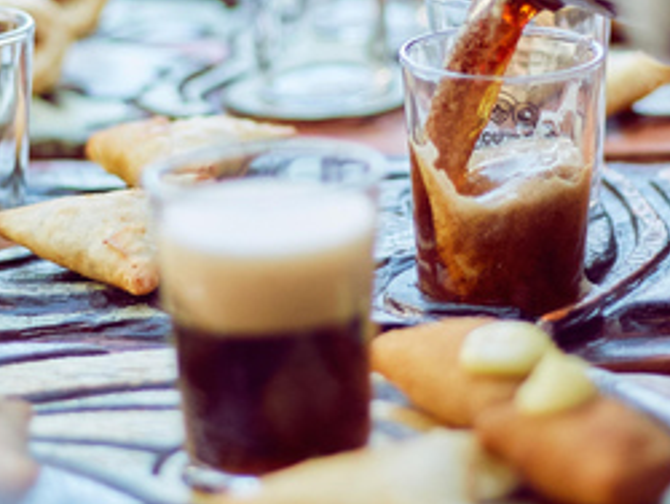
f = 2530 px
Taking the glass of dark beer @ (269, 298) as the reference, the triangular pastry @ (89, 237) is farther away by 16.7 centimetres.
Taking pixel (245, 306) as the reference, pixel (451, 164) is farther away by 12.4 centimetres.
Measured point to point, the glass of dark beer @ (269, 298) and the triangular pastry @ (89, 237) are 17.8 centimetres apart.
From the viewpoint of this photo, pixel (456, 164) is 77.2 centimetres away.
